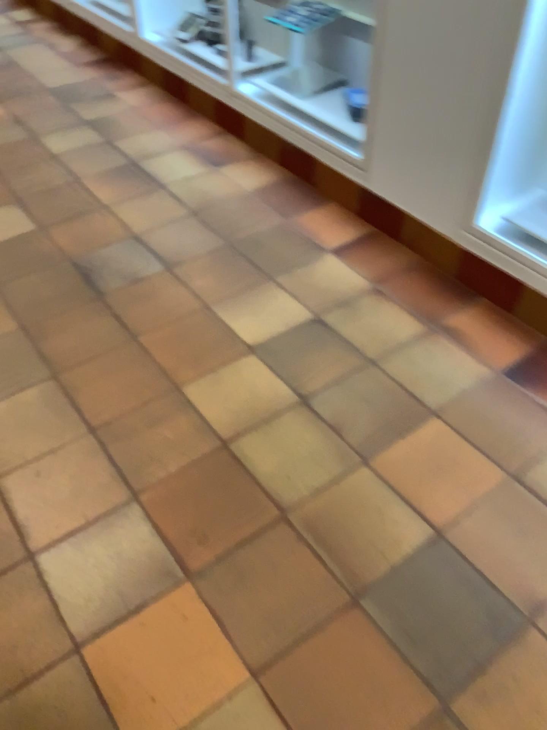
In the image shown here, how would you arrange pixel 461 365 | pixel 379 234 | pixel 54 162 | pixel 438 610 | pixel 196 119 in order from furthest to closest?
pixel 196 119 → pixel 54 162 → pixel 379 234 → pixel 461 365 → pixel 438 610

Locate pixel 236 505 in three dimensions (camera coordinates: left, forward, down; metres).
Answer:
(0.08, 1.44, 0.35)

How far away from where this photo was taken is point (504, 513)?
1411mm

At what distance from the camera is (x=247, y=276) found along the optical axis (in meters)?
2.06

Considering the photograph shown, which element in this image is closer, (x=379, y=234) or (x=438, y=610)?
(x=438, y=610)

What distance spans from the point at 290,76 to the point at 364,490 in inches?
85.9

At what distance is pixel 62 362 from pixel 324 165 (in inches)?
49.6

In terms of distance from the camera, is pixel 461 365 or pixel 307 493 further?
pixel 461 365

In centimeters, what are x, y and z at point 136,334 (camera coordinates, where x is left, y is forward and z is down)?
(41, 186, -7)

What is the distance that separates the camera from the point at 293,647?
1208 mm

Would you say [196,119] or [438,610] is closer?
[438,610]

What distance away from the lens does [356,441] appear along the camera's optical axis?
1.56m

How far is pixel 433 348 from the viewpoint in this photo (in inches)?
71.3

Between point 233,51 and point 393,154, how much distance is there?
131cm

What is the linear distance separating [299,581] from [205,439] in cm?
44

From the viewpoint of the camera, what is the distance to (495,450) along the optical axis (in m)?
1.54

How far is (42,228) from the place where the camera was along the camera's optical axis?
2.29 metres

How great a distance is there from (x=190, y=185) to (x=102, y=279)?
67cm

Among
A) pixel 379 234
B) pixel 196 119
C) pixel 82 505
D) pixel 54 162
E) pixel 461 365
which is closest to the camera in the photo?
pixel 82 505

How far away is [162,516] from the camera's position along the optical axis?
1.41 meters

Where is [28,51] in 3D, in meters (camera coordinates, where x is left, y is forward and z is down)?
(1.45, 3.65, -1.82)

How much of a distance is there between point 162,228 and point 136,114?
1.04 m

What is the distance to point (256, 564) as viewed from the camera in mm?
1332
